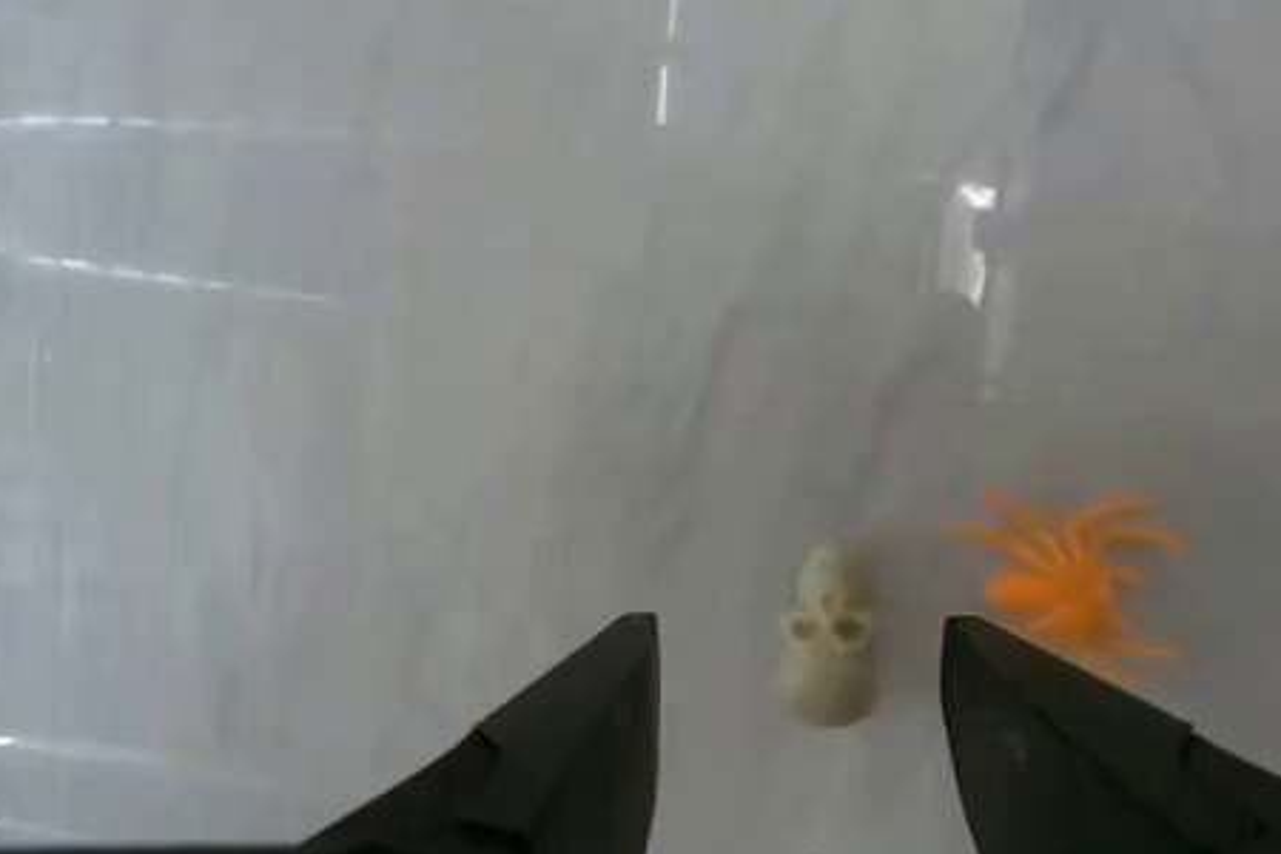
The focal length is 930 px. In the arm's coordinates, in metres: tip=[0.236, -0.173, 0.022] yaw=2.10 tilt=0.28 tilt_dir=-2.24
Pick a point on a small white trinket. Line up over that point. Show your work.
Small white trinket: pixel (829, 627)
Where the gripper would land: (807, 613)
Offset right in the image ≈ 0.003 m
Offset up in the image ≈ -0.002 m
Image right, in the arm's axes = (cos(yaw), sin(yaw)) = (cos(2.10), sin(2.10)) = (-0.505, 0.863)
Image up, in the arm's axes = (-sin(yaw), cos(yaw)) = (-0.863, -0.505)
Move = offset right × image right + offset up × image up = 0.003 × (-0.505, 0.863) + (-0.002) × (-0.863, -0.505) = (0.000, 0.004) m
New position = tip + move = (0.236, -0.173) + (0.000, 0.004) = (0.236, -0.169) m
Length of the move = √(0.000² + 0.004²) = 0.004 m
Lined up already (within 0.02 m)? 0.004 < 0.02, so yes
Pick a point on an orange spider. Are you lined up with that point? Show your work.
Orange spider: pixel (1057, 584)
Where the gripper would land: (807, 613)
Offset right in the image ≈ 0.035 m
Offset up in the image ≈ 0.004 m
Image right, in the arm's axes = (cos(yaw), sin(yaw)) = (cos(2.10), sin(2.10)) = (-0.505, 0.863)
Image up, in the arm's axes = (-sin(yaw), cos(yaw)) = (-0.863, -0.505)
Move = offset right × image right + offset up × image up = 0.035 × (-0.505, 0.863) + 0.004 × (-0.863, -0.505) = (-0.021, 0.028) m
New position = tip + move = (0.236, -0.173) + (-0.021, 0.028) = (0.215, -0.145) m
Length of the move = √((-0.021)² + 0.028²) = 0.035 m
Lined up (within 0.02 m)? 0.035 ≥ 0.02, so no
